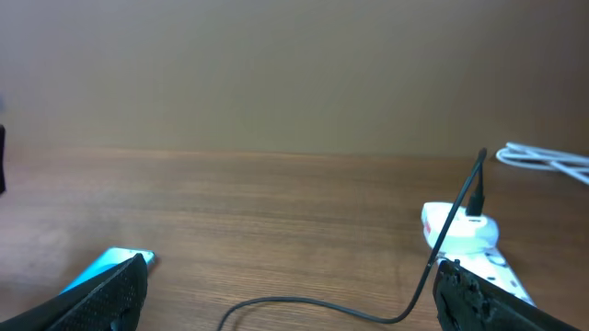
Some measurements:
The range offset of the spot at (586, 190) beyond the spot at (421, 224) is 7 centimeters.
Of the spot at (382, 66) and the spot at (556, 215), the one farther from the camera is the spot at (382, 66).
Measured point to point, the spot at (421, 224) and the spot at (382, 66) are 30 centimeters apart.
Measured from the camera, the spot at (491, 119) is 56 centimeters away.
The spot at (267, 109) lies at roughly 61 centimeters from the camera.
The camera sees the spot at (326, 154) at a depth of 63 centimeters.
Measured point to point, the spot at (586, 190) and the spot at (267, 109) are 57 centimeters apart.
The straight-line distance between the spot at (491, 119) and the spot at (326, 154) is 32 centimeters.
